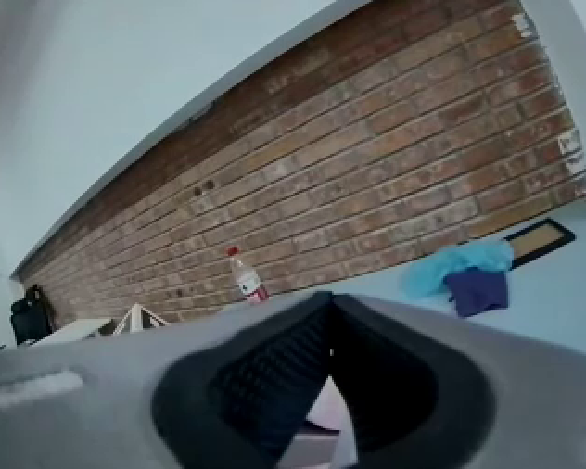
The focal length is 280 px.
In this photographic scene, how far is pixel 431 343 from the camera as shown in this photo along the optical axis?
0.245ft

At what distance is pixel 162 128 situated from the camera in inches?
33.01

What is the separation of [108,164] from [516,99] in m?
1.360

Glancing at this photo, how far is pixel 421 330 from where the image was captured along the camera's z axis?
0.271 ft

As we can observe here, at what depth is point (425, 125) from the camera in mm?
600

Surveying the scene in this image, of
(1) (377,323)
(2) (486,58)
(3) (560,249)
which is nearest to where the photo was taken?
(1) (377,323)

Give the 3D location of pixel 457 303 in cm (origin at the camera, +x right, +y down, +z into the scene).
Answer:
(29.0, 13.7, 47.2)

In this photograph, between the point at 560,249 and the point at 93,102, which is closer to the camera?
the point at 560,249

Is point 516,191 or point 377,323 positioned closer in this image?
point 377,323

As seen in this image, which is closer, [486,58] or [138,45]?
[486,58]

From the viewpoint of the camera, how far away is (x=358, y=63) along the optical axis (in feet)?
1.987

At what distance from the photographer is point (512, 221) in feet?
1.952

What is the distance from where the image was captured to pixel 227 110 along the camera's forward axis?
82.8cm

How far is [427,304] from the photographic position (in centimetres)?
56.0

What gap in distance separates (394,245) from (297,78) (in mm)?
540

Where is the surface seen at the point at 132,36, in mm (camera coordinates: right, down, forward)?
(-571, -625, 738)

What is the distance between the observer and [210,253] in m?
1.090

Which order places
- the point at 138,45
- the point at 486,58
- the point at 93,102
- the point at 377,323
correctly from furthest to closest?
the point at 93,102 > the point at 138,45 > the point at 486,58 > the point at 377,323

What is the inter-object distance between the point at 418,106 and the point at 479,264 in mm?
392

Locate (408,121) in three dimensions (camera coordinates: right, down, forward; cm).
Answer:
(28.6, -27.0, 61.4)

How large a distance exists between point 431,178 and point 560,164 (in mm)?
334

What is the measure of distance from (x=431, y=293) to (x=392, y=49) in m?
0.585

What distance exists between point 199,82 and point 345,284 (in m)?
0.713
